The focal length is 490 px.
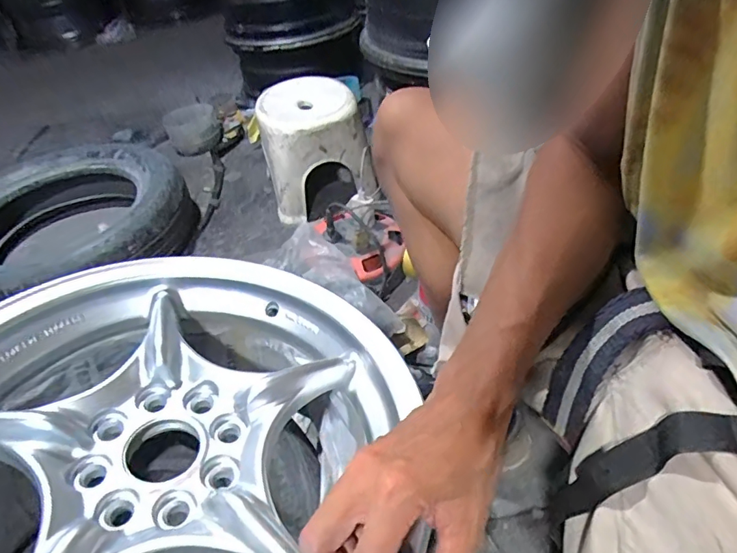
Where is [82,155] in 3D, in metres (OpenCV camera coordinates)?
(-0.669, -0.284, 1.149)

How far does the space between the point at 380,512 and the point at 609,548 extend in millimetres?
165

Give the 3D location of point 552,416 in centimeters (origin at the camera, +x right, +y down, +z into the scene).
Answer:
(15.5, 11.8, 41.3)

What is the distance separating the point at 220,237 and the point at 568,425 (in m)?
0.92

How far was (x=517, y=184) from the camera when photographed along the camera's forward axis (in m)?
0.49

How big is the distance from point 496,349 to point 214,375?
249 mm

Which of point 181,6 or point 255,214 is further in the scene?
point 181,6

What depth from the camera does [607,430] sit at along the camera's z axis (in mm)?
344

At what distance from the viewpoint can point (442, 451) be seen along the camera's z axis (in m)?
0.29

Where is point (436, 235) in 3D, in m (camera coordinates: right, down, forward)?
(0.076, -0.047, 0.553)

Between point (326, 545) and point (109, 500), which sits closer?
point (326, 545)

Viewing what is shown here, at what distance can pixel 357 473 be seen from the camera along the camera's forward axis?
0.29m

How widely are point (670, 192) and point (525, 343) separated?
0.422ft

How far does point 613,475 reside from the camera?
0.31m

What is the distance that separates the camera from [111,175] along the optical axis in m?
1.18

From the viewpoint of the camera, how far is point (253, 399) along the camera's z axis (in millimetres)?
406

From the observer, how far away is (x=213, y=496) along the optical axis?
1.155 feet

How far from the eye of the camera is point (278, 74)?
143.1cm

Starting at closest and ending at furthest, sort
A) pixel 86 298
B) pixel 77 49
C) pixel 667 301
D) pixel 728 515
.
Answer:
pixel 728 515 < pixel 667 301 < pixel 86 298 < pixel 77 49

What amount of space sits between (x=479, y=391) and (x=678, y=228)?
0.16 meters

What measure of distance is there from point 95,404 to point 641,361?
411 millimetres

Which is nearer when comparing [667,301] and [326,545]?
[326,545]

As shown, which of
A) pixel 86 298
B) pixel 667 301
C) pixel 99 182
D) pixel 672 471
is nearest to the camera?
pixel 672 471
